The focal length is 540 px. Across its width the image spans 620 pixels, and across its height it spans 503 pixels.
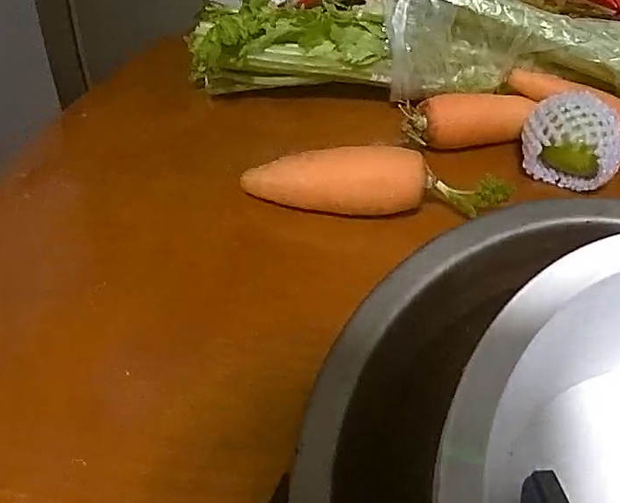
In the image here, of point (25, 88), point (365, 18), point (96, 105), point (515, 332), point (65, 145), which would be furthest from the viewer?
point (25, 88)

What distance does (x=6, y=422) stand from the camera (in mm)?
189

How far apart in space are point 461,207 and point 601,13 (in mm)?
224

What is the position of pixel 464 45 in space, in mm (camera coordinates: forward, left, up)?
(300, -86, 127)

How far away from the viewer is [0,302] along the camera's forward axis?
238 mm

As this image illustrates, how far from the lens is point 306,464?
3.81 inches

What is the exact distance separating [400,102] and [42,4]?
1.857ft

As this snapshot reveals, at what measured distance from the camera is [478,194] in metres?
0.24

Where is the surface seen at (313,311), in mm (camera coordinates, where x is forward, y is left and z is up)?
(219, -1, -24)

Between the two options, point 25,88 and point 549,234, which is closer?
point 549,234

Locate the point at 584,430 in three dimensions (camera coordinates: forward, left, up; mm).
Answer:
(114, -66, -43)

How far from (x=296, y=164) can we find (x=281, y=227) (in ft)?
0.10

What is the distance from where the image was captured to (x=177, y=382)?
0.20m

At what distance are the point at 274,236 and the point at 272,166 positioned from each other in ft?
0.12

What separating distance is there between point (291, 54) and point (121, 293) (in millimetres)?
179

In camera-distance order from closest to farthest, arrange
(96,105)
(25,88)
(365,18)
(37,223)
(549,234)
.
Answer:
(549,234) < (37,223) < (365,18) < (96,105) < (25,88)

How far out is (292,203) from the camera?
0.26 m

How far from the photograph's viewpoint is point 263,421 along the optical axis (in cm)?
18.3

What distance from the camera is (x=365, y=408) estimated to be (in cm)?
10.5

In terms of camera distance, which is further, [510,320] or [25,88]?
[25,88]

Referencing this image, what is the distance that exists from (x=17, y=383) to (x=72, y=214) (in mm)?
110

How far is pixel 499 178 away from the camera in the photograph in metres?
0.28
